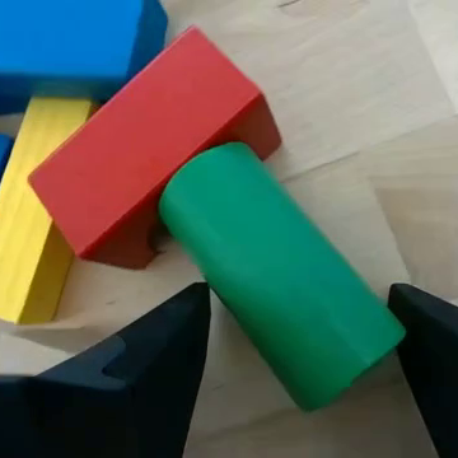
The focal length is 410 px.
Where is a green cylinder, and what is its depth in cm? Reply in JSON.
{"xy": [319, 325], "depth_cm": 8.4}
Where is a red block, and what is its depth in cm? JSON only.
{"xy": [190, 107], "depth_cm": 9.8}
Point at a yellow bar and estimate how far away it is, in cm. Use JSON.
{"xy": [17, 275], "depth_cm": 12.0}
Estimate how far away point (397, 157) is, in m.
0.117
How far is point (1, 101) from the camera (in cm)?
13.9
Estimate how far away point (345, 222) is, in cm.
11.7
